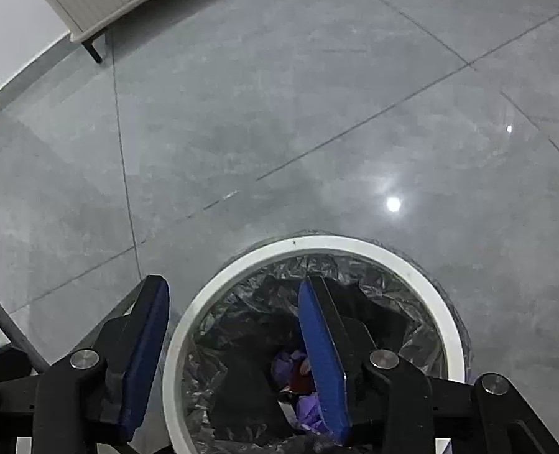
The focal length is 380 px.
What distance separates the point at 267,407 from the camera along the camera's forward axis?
35.0 cm

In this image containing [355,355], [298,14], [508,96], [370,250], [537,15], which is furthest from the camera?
[298,14]

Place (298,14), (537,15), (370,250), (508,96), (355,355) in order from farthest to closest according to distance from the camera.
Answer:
1. (298,14)
2. (537,15)
3. (508,96)
4. (370,250)
5. (355,355)

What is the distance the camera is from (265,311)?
34.8 cm

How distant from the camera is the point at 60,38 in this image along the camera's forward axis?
4.307 ft

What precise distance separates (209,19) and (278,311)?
105.2cm

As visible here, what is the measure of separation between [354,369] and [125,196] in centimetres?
82.9

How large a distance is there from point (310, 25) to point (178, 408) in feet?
3.014

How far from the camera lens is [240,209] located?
2.293 ft

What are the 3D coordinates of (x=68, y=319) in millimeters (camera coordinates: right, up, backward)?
(-437, -206, -708)

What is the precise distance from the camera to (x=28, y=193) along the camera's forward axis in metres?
0.983

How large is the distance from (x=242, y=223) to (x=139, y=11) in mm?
1153

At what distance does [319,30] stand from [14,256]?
1.017 metres

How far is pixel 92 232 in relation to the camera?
0.801 metres

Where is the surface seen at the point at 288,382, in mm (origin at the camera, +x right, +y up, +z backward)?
(13, -161, -376)

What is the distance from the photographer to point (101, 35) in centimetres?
130.3

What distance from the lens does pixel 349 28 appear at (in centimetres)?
84.3

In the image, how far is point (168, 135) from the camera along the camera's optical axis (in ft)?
2.847

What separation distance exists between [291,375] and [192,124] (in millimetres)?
655

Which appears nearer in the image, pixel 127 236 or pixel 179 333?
pixel 179 333

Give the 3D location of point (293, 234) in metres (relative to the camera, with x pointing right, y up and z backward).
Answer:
(0.023, -0.013, -0.639)

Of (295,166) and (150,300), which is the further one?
(295,166)
